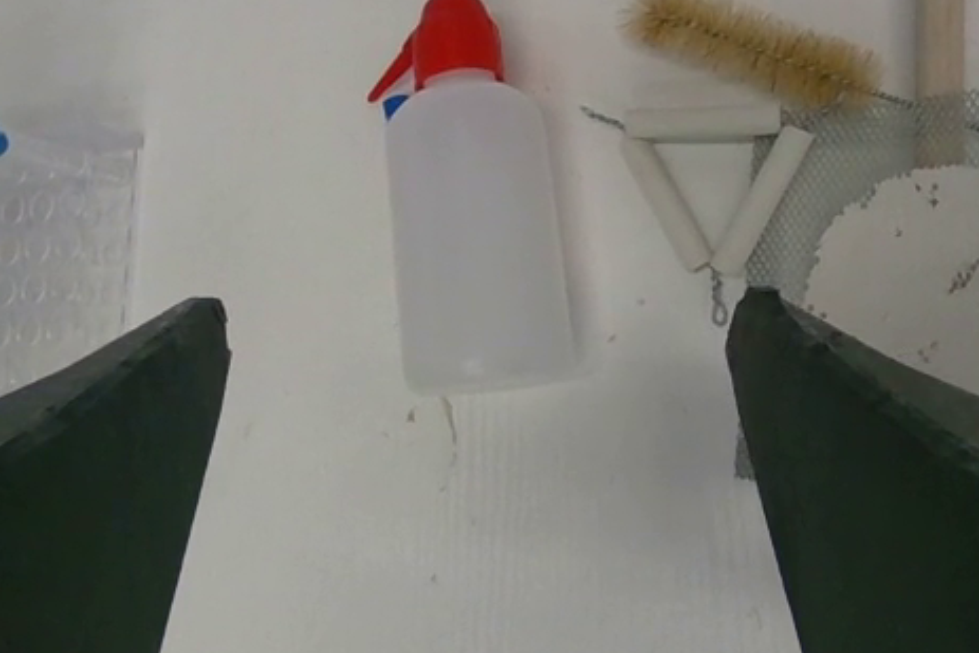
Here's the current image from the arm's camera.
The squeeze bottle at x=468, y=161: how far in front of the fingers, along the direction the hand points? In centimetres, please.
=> 13.0 cm.
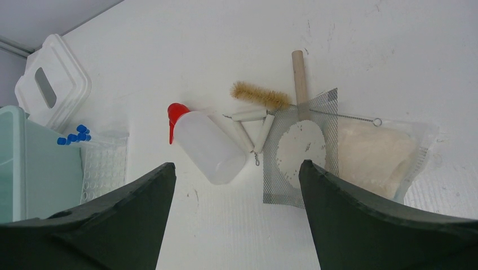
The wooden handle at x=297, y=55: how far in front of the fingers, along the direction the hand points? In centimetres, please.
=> 20.2 cm.
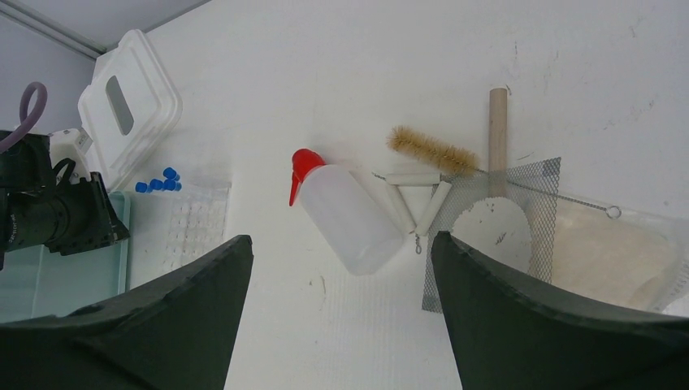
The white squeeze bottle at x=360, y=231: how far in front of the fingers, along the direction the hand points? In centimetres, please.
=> 9.3 cm.
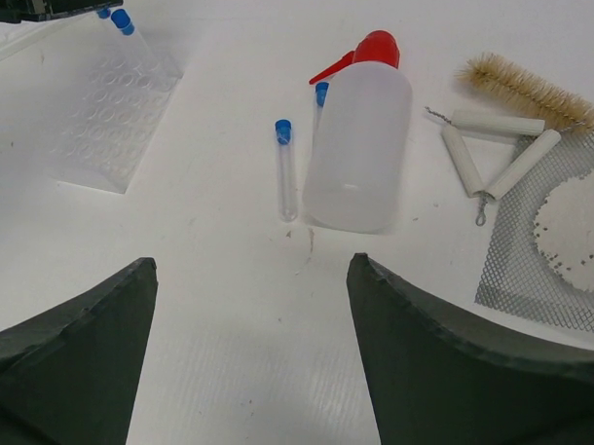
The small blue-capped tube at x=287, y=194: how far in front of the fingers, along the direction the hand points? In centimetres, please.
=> 12.9 cm.
